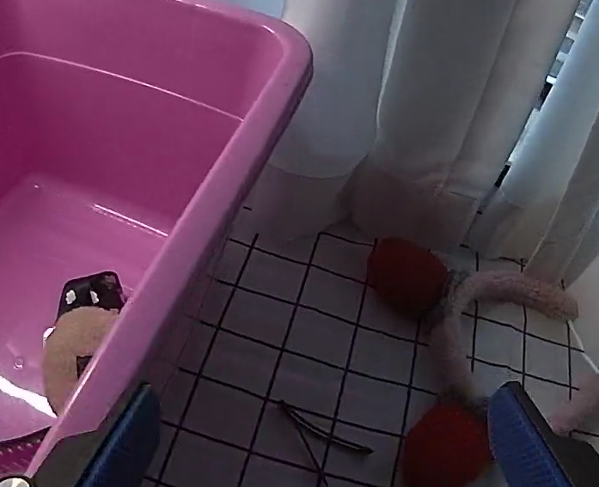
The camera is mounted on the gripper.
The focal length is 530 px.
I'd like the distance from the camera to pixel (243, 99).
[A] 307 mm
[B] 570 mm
A
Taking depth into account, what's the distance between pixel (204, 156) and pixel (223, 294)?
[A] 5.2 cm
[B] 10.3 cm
B
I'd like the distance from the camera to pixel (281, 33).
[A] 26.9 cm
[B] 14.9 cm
A
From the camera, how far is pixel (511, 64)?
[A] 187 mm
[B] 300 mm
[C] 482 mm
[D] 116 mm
B
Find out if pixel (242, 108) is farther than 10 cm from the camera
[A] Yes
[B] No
A
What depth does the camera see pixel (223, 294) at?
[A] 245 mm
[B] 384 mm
B
